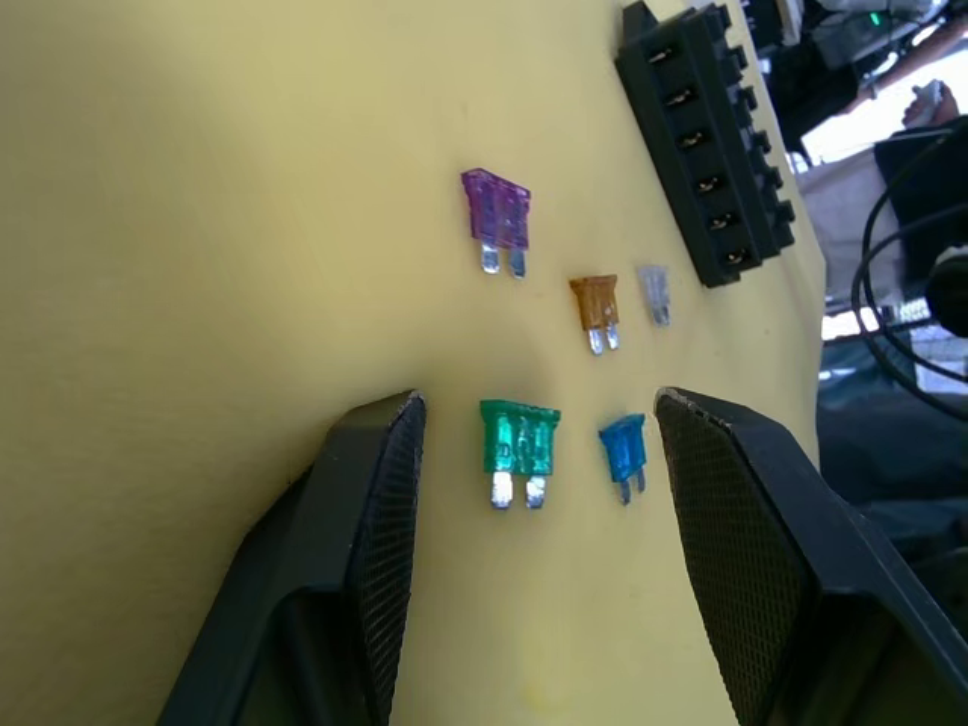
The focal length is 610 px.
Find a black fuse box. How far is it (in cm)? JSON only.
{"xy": [681, 71], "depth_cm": 22.0}
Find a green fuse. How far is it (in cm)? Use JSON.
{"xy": [519, 431], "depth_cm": 11.3}
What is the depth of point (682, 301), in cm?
22.9
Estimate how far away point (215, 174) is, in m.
0.078
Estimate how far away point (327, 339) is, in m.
0.087
